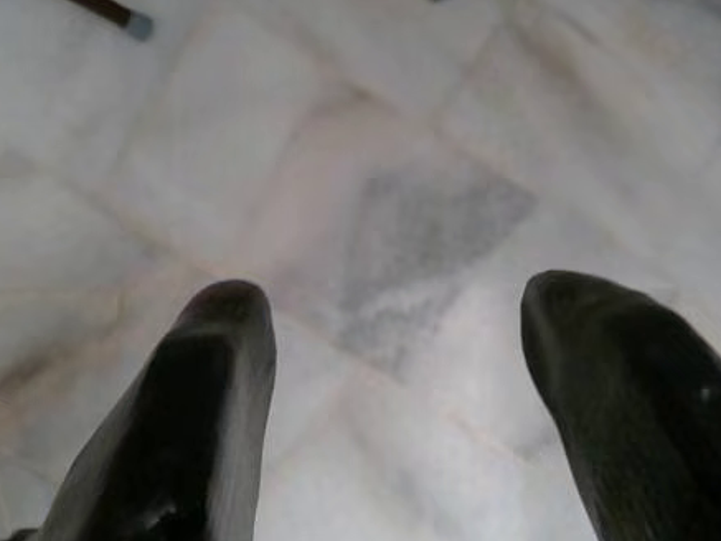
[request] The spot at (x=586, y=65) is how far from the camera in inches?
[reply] 31.1 inches
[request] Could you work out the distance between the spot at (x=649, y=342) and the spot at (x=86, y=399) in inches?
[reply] 25.1 inches
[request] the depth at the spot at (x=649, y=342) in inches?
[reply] 2.9 inches
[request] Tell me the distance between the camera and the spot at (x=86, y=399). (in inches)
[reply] 24.7 inches
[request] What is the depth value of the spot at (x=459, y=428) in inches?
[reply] 26.5 inches
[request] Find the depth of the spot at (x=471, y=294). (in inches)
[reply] 27.7 inches
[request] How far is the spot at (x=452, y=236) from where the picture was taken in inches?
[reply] 28.0 inches
